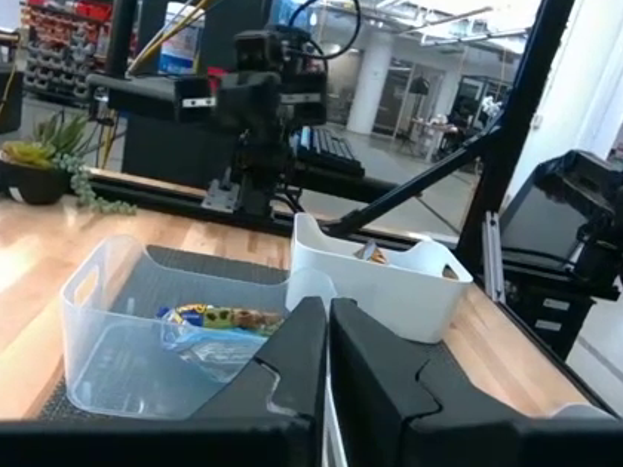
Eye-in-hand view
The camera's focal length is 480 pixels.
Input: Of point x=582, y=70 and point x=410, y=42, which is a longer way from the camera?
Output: Of point x=582, y=70 and point x=410, y=42, the one with the larger depth is point x=410, y=42.
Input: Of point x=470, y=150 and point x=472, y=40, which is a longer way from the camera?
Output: Of point x=470, y=150 and point x=472, y=40, the one with the larger depth is point x=472, y=40.
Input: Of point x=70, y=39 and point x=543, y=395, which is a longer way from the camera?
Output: Of point x=70, y=39 and point x=543, y=395, the one with the larger depth is point x=70, y=39.
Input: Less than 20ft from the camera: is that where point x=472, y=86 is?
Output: Yes
